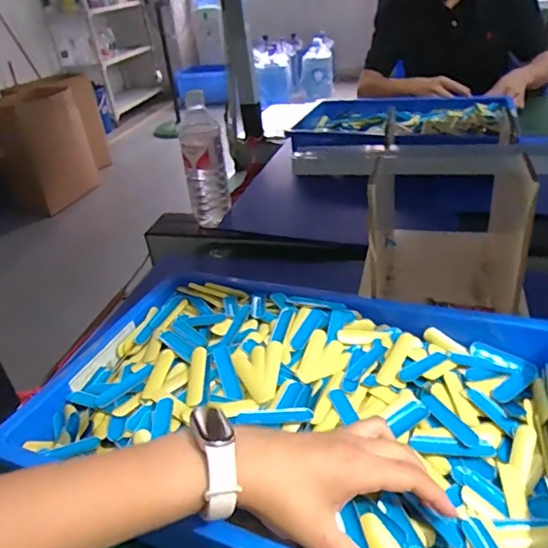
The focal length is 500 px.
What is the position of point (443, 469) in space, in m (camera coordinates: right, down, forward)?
(0.130, 0.150, 0.387)

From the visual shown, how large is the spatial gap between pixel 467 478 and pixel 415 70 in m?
1.34

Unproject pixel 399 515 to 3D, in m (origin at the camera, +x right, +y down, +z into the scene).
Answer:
(0.084, 0.162, 0.338)

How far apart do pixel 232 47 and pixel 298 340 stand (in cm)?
85.2

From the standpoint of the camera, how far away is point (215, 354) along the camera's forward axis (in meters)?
0.47

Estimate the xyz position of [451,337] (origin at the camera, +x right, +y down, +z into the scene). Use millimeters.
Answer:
(174, 62, 495)

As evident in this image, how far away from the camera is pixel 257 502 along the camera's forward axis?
0.959 feet

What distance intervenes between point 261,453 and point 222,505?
36mm

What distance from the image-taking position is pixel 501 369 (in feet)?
1.53

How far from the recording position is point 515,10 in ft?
4.49

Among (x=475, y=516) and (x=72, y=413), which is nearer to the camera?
(x=475, y=516)

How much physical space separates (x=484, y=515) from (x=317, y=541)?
0.13 meters

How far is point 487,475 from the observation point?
0.38 metres

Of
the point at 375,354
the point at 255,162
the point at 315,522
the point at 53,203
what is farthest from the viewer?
the point at 53,203

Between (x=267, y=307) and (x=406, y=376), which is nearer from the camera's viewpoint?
(x=406, y=376)

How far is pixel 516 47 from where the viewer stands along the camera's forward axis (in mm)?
1424

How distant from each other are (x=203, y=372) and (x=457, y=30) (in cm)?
133.3

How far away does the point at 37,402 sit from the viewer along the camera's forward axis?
435mm

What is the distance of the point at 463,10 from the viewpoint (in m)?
1.36

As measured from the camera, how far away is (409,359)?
471 millimetres

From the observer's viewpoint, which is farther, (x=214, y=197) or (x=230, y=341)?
(x=214, y=197)

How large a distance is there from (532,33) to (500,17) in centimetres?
13.0

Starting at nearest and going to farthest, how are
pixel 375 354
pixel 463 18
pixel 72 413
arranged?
pixel 72 413, pixel 375 354, pixel 463 18
